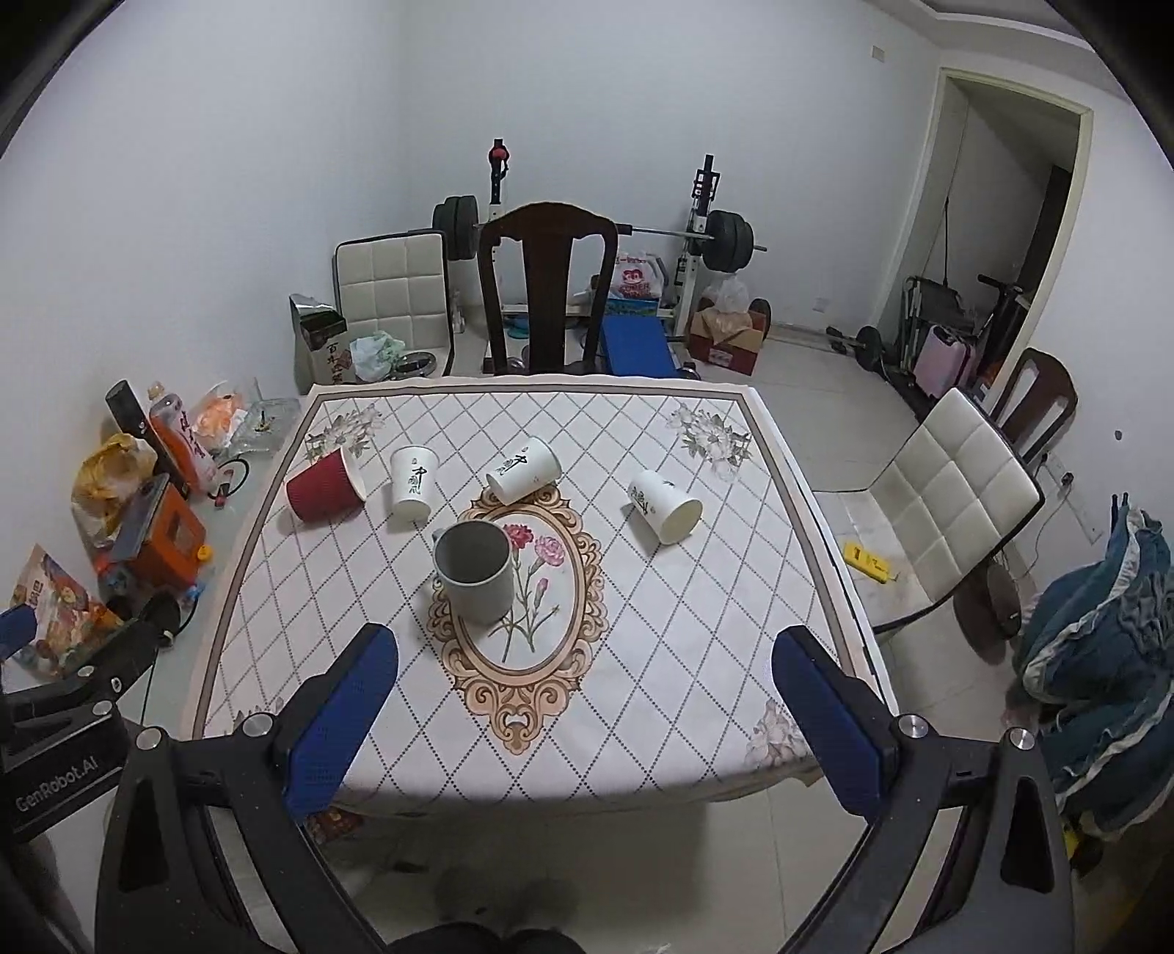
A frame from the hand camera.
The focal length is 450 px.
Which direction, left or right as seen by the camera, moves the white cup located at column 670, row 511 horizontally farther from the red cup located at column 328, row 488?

right

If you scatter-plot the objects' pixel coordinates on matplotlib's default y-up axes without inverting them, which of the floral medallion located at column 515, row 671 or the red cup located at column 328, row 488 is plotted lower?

the red cup

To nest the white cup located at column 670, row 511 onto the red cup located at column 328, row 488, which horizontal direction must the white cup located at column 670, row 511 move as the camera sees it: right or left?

left

